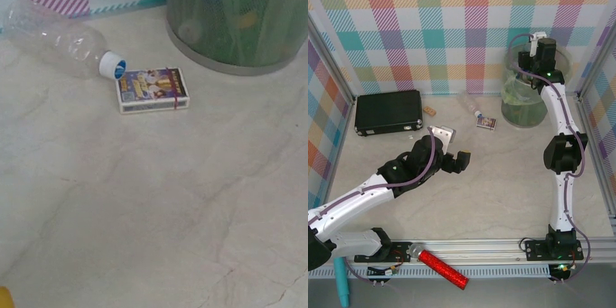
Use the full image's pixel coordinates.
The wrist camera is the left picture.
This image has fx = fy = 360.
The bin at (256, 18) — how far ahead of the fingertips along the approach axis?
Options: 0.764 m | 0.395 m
0.395 m
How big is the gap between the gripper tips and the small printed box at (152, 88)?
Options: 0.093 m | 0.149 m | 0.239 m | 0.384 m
0.384 m
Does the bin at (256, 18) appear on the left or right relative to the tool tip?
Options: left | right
right
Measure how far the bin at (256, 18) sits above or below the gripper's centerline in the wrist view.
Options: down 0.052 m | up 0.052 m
up 0.052 m
